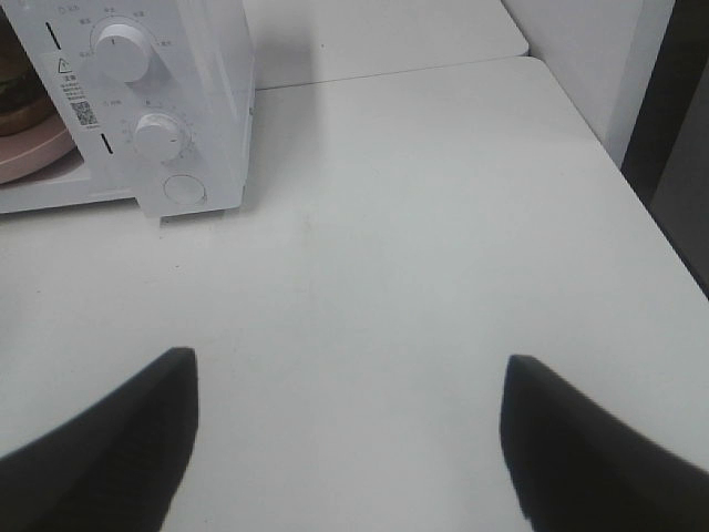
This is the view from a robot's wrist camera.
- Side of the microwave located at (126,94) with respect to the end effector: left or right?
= left
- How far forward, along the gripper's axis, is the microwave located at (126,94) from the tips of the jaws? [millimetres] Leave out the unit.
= 342
